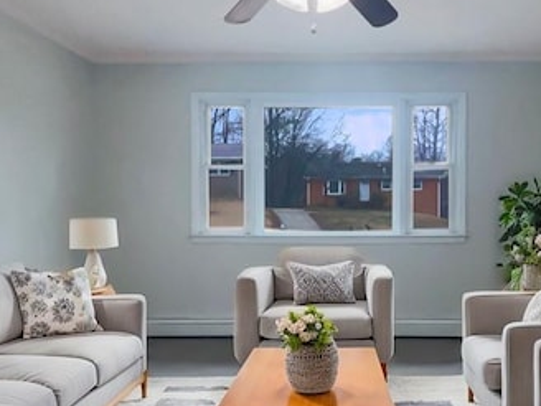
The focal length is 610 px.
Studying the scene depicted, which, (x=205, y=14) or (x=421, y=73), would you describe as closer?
(x=205, y=14)

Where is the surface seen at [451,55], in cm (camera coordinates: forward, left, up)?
(545, -166, 135)

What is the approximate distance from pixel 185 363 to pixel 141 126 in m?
2.32

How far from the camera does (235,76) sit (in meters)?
5.85

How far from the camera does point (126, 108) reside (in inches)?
235

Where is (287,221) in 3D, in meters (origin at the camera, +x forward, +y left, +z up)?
(5.91, -0.18, -0.18)

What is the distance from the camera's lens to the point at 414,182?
5.74 meters

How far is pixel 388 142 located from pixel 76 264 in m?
3.04

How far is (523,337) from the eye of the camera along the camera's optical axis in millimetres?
2676

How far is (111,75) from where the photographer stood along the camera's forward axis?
236 inches

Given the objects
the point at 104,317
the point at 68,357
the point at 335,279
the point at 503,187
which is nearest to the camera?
the point at 68,357

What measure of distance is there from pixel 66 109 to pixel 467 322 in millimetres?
3748

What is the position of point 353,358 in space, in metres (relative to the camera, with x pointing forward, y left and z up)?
(3.24, -0.45, -0.84)

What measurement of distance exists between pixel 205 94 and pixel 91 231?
6.36 feet

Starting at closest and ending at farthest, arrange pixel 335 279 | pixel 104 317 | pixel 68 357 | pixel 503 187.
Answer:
1. pixel 68 357
2. pixel 104 317
3. pixel 335 279
4. pixel 503 187

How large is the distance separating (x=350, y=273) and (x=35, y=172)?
252cm

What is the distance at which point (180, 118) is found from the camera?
19.4 ft

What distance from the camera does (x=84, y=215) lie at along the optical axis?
19.1 ft

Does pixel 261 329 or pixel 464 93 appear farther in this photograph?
pixel 464 93

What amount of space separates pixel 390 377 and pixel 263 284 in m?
1.13

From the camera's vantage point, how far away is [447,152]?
5699 mm

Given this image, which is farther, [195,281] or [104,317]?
[195,281]

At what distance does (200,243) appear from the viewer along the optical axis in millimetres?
5877
